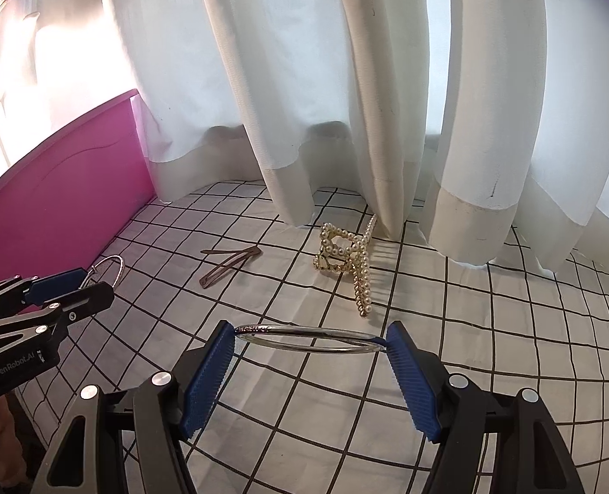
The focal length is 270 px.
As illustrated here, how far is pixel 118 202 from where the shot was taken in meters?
0.320

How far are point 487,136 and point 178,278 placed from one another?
0.977 feet

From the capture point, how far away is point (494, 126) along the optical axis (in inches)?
5.32

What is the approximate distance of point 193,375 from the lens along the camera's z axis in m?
0.072

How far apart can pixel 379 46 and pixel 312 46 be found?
12.9 centimetres

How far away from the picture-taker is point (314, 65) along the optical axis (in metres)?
0.248

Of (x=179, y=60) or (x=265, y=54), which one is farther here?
(x=179, y=60)

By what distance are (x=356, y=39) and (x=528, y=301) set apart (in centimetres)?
26.3

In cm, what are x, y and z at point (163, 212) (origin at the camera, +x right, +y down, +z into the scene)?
(-20.6, -5.2, 35.1)

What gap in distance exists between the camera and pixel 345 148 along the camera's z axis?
0.303 metres

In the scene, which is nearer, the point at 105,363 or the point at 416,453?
the point at 416,453

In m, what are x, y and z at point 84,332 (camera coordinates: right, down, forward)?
(-0.241, 0.088, 0.206)

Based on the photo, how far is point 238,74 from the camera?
0.191m

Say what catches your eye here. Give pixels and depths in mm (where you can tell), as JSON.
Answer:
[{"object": "brown snap hair clip", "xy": [230, 265], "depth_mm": 248}, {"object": "white curtains", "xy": [308, 98], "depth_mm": 275}, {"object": "plain silver bangle", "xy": [256, 328]}]

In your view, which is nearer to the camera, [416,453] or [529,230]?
[416,453]

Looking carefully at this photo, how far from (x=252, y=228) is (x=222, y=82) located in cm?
20.9

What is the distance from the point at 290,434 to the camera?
0.139 meters

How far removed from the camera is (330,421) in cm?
14.3
